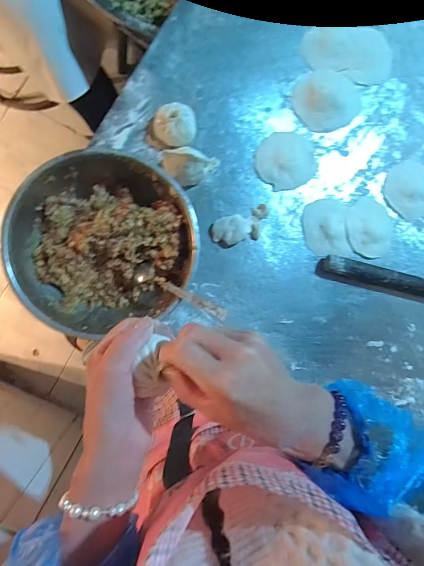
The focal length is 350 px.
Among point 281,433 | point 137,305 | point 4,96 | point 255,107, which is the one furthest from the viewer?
point 4,96

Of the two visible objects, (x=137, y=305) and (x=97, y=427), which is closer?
(x=97, y=427)

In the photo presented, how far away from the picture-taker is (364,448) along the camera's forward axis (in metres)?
0.276

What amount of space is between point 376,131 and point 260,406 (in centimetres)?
52.6

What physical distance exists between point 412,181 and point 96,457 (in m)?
0.603

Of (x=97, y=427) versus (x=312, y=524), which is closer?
(x=312, y=524)

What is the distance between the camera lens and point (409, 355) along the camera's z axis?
57.5cm

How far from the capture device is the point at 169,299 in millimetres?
465

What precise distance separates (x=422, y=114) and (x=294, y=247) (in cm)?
32.9

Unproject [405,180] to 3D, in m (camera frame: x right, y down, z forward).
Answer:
(0.320, -0.170, 0.574)

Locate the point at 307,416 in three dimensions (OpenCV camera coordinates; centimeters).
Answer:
(7.7, 10.8, 27.9)

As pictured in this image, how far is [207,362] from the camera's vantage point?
0.253 meters

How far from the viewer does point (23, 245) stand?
447 mm

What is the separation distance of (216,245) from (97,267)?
0.581 ft

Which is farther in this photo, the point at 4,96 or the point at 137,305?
the point at 4,96

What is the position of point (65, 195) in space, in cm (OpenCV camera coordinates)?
(-20.2, -12.1, 47.8)

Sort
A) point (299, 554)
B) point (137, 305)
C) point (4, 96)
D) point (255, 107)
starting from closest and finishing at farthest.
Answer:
point (299, 554) → point (137, 305) → point (255, 107) → point (4, 96)

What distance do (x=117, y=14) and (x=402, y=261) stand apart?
0.648 metres

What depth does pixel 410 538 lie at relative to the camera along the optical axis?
9.01 inches

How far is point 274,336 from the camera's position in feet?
1.777

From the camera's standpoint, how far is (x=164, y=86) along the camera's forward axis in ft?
1.722

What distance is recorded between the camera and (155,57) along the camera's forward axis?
0.525 m

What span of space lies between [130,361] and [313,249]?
1.200 feet
